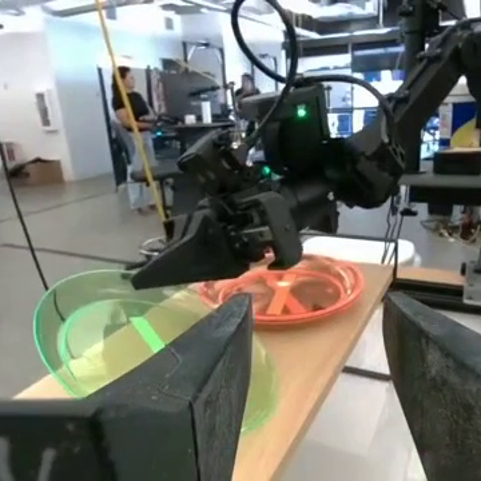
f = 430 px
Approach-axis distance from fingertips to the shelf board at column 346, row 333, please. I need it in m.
0.218 metres.
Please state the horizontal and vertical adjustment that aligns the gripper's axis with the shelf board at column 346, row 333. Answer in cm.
Right: 4.5 centimetres, then down: 13.8 centimetres.
